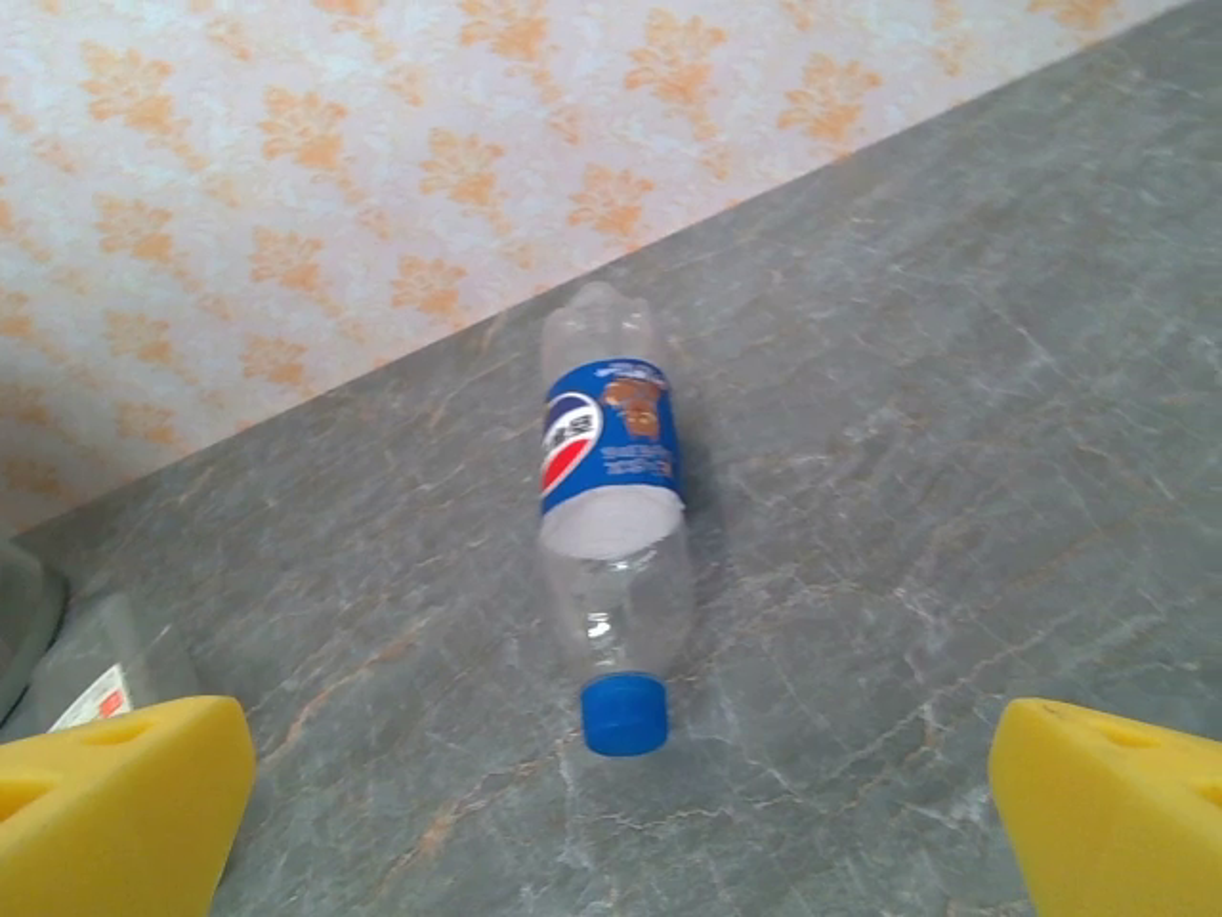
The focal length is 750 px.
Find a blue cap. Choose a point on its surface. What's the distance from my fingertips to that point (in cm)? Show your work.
Where the fingertips would meet: pixel (621, 733), depth ≈ 9.3 cm
Blue cap: pixel (621, 705), depth ≈ 25.1 cm
Forward = object depth - fingertip depth = 25.1 - 9.3 = 15.8 cm
Right of the fingertips ≈ 0.1 cm
Down from the fingertips ≈ 5.0 cm
Distance = √(forward² + right² + down²) = √(15.8² + 0.1² + 5.0²) = 16.6 cm
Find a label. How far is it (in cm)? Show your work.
Position in the image: (608, 419)
Opposite edges: (544, 441), (672, 421)
Apparent span = √((672 - 544)² + (441 - 421)²) = 130 px
Physical span ≈ 5.8 cm
Distance = focal length · physical span / apparent span = 750 · 5.8 / 130 = 33.5 cm
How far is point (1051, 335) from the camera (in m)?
0.31
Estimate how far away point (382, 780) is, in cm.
32.5
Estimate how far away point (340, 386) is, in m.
0.57
